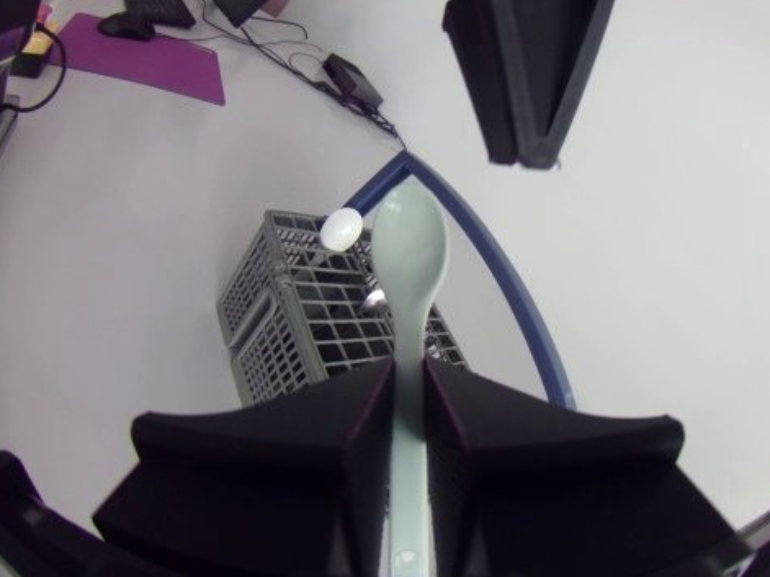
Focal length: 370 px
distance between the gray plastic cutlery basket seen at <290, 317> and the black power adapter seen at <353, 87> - 90 centimeters.
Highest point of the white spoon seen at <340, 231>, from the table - 15 centimeters.
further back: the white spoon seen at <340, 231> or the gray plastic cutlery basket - The white spoon.
